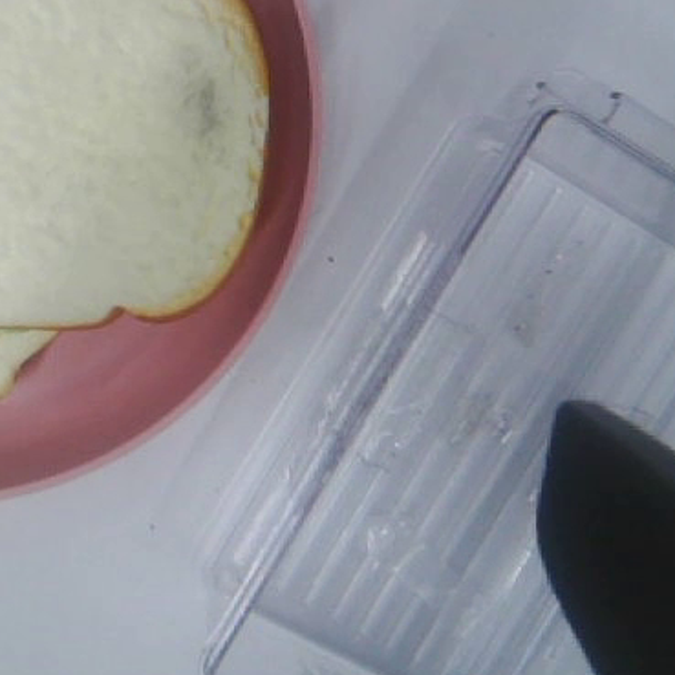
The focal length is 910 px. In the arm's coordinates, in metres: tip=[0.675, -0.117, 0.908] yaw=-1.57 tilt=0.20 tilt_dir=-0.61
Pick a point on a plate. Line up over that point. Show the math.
Plate: pixel (105, 386)
Where the gripper would land: (143, 264)
Offset right in the image: about -0.009 m
Offset up in the image: about -0.047 m
Image right, in the arm's axes = (cos(yaw), sin(yaw)) = (cos(-1.57), sin(-1.57)) = (0.001, -1.000)
Image up, in the arm's axes = (-sin(yaw), cos(yaw)) = (1.000, 0.001)
Move = offset right * image right + offset up * image up = -0.009 * (0.001, -1.000) + (-0.047) * (1.000, 0.001) = (-0.047, 0.009) m
New position = tip + move = (0.675, -0.117) + (-0.047, 0.009) = (0.628, -0.108) m
Distance to move = sqrt((-0.047)^2 + 0.009^2) = 0.048 m
Lined up before moving (within 0.02 m)? 0.048 >= 0.02, so no
